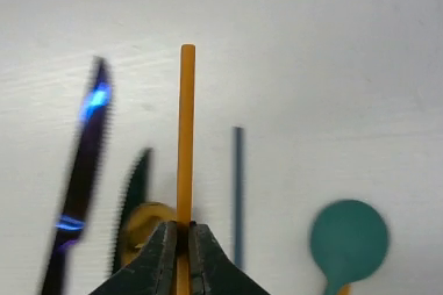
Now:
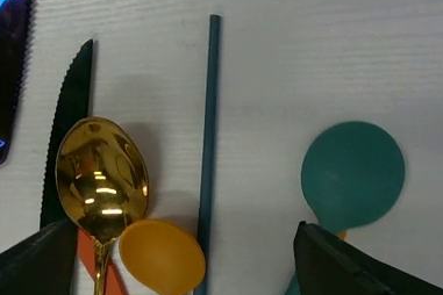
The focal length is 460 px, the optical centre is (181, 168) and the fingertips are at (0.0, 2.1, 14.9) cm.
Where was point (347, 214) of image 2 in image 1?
[348, 270]
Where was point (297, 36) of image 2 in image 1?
[298, 139]
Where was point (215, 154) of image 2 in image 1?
[243, 228]
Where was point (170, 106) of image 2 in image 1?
[206, 193]
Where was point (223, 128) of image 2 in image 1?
[247, 208]
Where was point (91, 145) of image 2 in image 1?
[150, 222]
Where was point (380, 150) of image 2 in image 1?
[368, 220]
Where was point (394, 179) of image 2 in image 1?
[381, 242]
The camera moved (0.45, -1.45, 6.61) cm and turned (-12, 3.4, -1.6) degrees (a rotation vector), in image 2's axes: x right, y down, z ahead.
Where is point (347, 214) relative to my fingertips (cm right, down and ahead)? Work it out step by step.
In image 1: (348, 270)
Lens distortion: small
Without the rotation = (348, 270) rotated by (12, -3.4, 1.6) degrees = (313, 175)
Parallax in y = 175 − 214 = -39 px
Pixels from centre = 175 − 168 = 7 px
Depth = (focal length × move down − pixels from centre × move ahead) ÷ parallax = (460 × (-1.45) − 7 × 6.61) ÷ (-39) = (-667 − 46.27) ÷ (-39) = -713.27 ÷ (-39) = 18.3 cm
Right of the camera = (x − centre x) × depth ÷ focal length = (347 − 181) × 18.3 ÷ 460 = 6.6 cm
Down from the camera = (y − centre y) × depth ÷ focal length = (214 − 168) × 18.3 ÷ 460 = 1.8 cm
Offset = (right, down, depth) − fingertips = (6.6, 1.8, 18.3) − (0.0, 2.1, 14.9) = (6.6, -0.3, 3.4) cm
Between the fingers? no
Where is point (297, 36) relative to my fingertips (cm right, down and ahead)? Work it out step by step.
In image 1: (298, 139)
Lens distortion: small
Without the rotation = (298, 139) rotated by (12, -3.4, 1.6) degrees = (275, 44)
Parallax in x = 275 − 297 = -22 px
Pixels from centre = 275 − 181 = 94 px
Depth = (focal length × move right − pixels from centre × move ahead) ÷ parallax = (460 × 0.45 − 94 × 6.61) ÷ (-22) = (207 − 621.34) ÷ (-22) = -414.34 ÷ (-22) = 18.8 cm
Right of the camera = (x − centre x) × depth ÷ focal length = (297 − 181) × 18.8 ÷ 460 = 4.7 cm
Down from the camera = (y − centre y) × depth ÷ focal length = (36 − 168) × 18.8 ÷ 460 = -5.4 cm
Offset = (right, down, depth) − fingertips = (4.7, -5.4, 18.8) − (0.0, 2.1, 14.9) = (4.7, -7.5, 3.9) cm
Between the fingers? no
